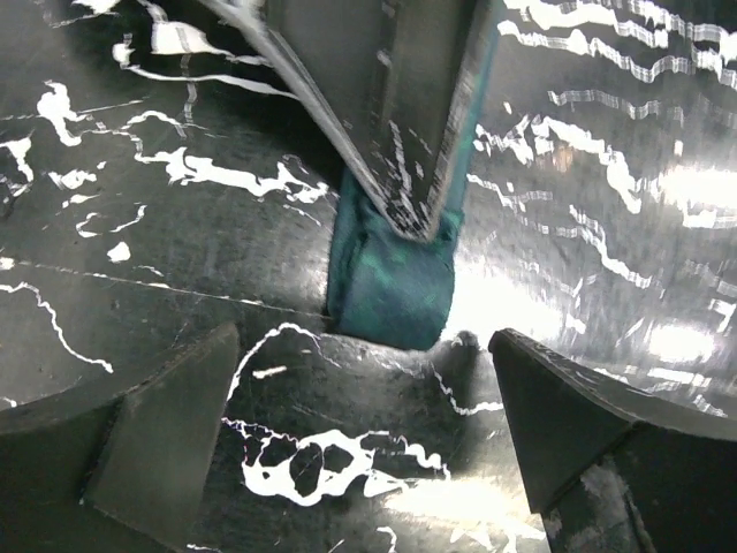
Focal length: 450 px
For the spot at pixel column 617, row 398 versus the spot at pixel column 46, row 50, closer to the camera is the spot at pixel column 617, row 398.
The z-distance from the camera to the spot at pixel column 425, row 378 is sixteen centimetres.
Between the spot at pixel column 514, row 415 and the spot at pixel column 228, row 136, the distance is thirteen centimetres.
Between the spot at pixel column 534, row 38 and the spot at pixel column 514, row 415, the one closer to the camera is the spot at pixel column 514, row 415.
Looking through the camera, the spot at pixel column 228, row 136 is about sixteen centimetres away.
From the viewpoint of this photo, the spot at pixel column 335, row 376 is sixteen centimetres away.
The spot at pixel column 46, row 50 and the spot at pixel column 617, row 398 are twenty centimetres apart.
